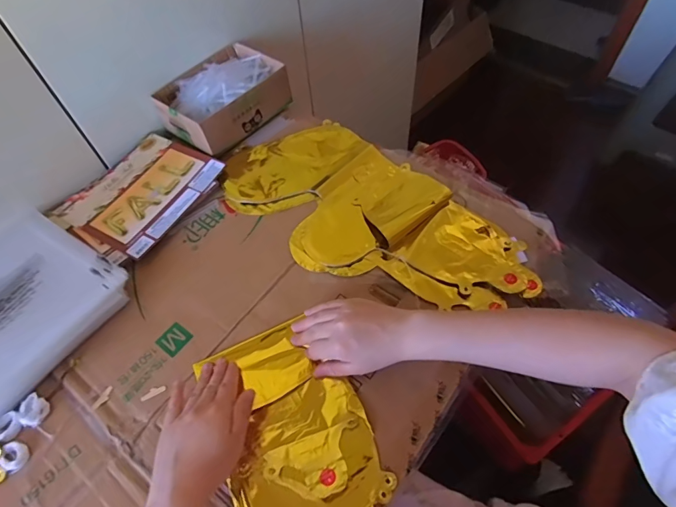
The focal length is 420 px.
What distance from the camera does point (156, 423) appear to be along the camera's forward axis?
1.471 ft

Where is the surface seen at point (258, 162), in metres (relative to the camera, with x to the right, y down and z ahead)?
(-0.125, -0.142, 0.657)

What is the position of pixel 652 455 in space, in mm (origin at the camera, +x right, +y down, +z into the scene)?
(227, 146, 303)

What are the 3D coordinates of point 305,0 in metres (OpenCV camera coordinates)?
(-0.111, -0.852, 1.412)

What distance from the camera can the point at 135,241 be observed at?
0.573 m

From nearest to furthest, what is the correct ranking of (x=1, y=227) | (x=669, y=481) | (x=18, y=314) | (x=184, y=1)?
(x=669, y=481) < (x=18, y=314) < (x=1, y=227) < (x=184, y=1)

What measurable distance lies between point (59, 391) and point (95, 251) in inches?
7.06

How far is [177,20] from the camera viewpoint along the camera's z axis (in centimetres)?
69.7

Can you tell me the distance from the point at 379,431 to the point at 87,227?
18.76 inches

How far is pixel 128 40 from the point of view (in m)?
0.666

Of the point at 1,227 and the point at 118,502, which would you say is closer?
the point at 118,502

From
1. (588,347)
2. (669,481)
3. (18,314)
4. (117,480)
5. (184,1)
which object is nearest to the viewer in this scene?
(669,481)

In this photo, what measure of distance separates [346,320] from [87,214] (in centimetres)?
42.4

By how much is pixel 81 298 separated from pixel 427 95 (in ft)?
4.974

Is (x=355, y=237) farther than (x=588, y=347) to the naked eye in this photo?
Yes

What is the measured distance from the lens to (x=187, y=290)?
1.758 ft

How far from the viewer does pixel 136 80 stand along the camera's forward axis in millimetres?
698

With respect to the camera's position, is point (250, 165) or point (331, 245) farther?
point (250, 165)

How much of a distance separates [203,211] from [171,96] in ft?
0.706

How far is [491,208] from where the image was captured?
585 millimetres

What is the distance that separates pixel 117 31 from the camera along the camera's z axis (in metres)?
0.651

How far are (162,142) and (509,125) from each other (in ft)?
5.636

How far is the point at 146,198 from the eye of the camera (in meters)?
0.609
